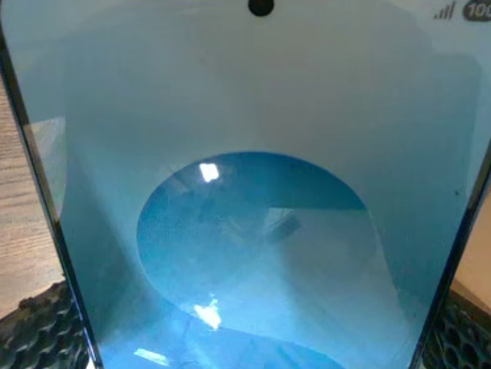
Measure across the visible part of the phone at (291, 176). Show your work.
Physical span: about 7.2 cm
Opposite edges: (33, 171), (488, 181)
Span in pixels = sqrt((488 - 33)^2 + (181 - 171)^2) = 455 px
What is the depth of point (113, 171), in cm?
6.7
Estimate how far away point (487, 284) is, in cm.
83.2
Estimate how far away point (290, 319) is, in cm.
8.2
